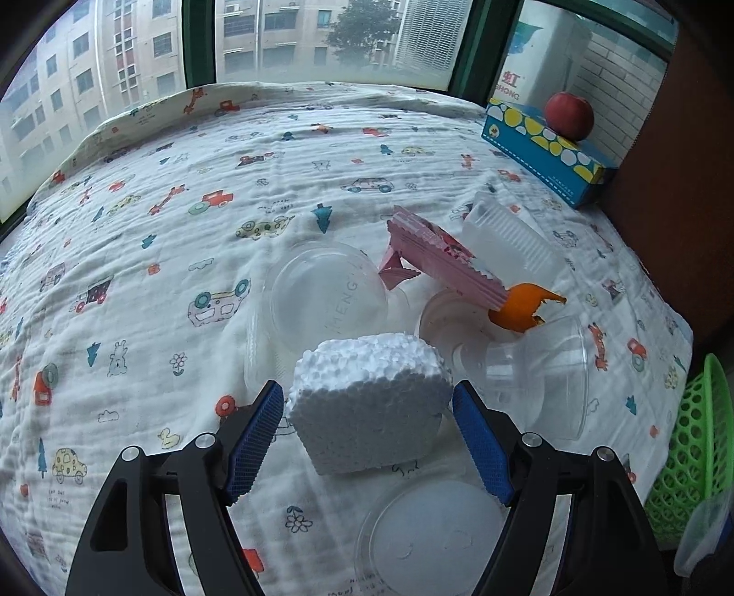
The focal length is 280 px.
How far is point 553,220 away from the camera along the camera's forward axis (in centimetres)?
28.7

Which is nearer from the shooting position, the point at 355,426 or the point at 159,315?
the point at 355,426

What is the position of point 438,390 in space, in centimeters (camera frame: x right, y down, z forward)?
(2.7, 3.0, 10.1)

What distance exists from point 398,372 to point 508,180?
1.164 feet

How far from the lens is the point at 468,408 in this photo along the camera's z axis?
97 millimetres

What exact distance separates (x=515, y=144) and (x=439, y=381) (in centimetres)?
45.2

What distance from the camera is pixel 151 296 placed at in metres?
0.166

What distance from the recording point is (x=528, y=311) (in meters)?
0.142

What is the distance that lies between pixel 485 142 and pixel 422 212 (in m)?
0.296

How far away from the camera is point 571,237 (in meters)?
0.273

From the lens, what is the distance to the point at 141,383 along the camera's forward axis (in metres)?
0.133

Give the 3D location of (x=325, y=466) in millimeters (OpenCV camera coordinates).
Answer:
(-19, 70, 114)

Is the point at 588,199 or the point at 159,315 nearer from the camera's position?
the point at 159,315

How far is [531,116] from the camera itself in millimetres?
320

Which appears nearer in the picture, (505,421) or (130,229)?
(505,421)

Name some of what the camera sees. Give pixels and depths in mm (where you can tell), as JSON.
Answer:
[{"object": "ribbed plastic tray", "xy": [504, 234], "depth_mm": 180}, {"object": "bed", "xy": [137, 239], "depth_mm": 194}, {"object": "white foam block", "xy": [371, 399], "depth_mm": 95}, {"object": "orange peel", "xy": [523, 307], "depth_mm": 144}, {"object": "flat clear lid", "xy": [426, 540]}, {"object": "pink wrapper", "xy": [440, 261], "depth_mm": 120}]

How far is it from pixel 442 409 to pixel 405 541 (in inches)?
3.10

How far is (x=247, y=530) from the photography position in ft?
0.332
